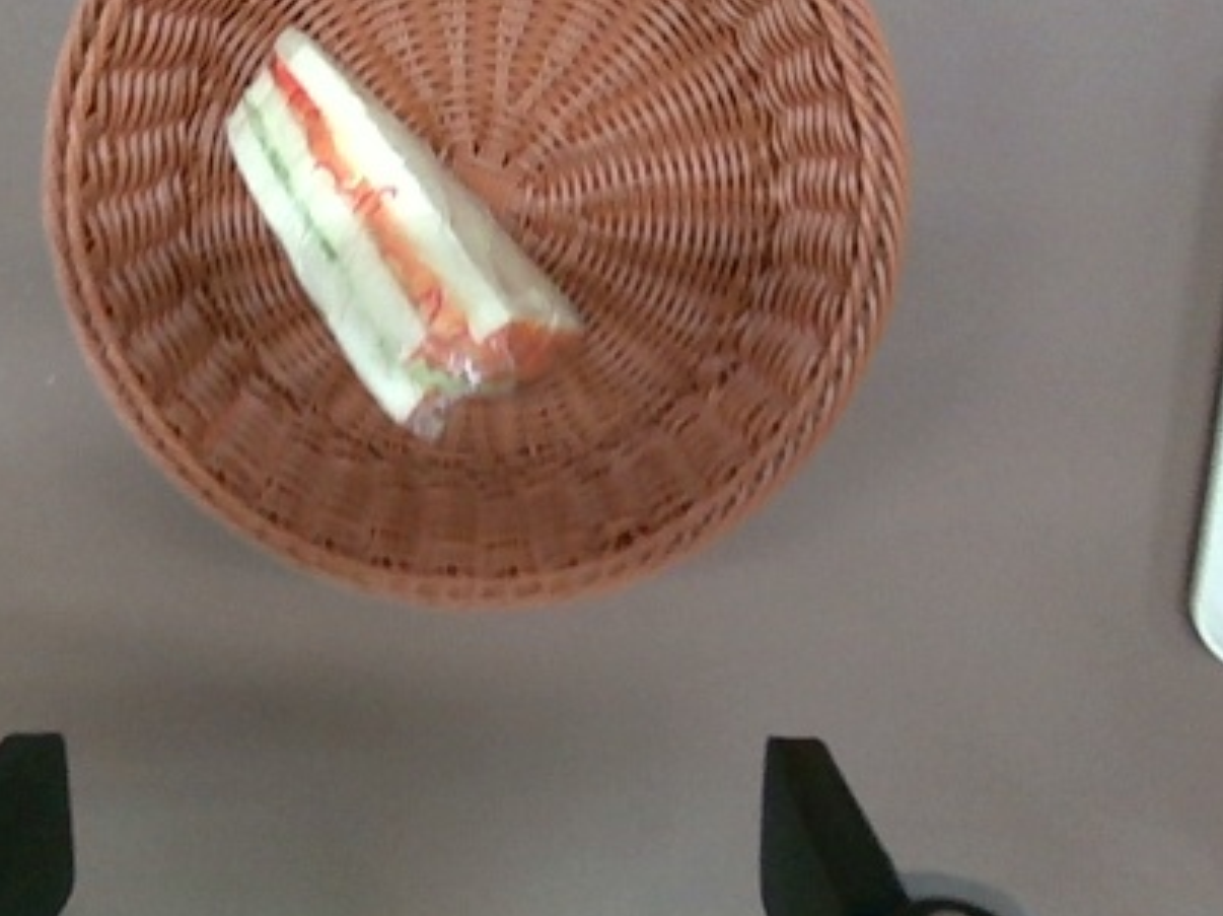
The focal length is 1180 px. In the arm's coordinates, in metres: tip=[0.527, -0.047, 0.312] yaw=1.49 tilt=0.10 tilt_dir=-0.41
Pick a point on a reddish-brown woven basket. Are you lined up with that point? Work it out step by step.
Reddish-brown woven basket: at (752, 25)
Where the gripper would land: (488, 387)
Gap right in the picture ~ 0.089 m
Gap up in the picture ~ 0.103 m
Picture right, in the arm's axes = (cos(yaw), sin(yaw)) = (cos(1.49), sin(1.49)) = (0.081, 0.997)
Picture up, in the arm's axes = (-sin(yaw), cos(yaw)) = (-0.997, 0.081)
Move = gap right * picture right + gap up * picture up = 0.089 * (0.081, 0.997) + 0.103 * (-0.997, 0.081) = (-0.095, 0.097) m
Goal = tip + move = (0.527, -0.047) + (-0.095, 0.097) = (0.432, 0.050) m
Distance to move = sqrt((-0.095)**2 + 0.097**2) = 0.136 m
Lined up (within 0.02 m)? 0.136 >= 0.02, so no
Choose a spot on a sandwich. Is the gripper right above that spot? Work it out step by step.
Sandwich: at (397, 229)
Where the gripper would land: (488, 387)
Gap right in the picture ~ -0.029 m
Gap up in the picture ~ 0.043 m
Picture right, in the arm's axes = (cos(yaw), sin(yaw)) = (cos(1.49), sin(1.49)) = (0.081, 0.997)
Picture up, in the arm's axes = (-sin(yaw), cos(yaw)) = (-0.997, 0.081)
Move = gap right * picture right + gap up * picture up = -0.029 * (0.081, 0.997) + 0.043 * (-0.997, 0.081) = (-0.045, -0.025) m
Goal = tip + move = (0.527, -0.047) + (-0.045, -0.025) = (0.482, -0.072) m
Distance to move = sqrt((-0.045)**2 + (-0.025)**2) = 0.051 m
Lined up (within 0.02 m)? 0.051 >= 0.02, so no
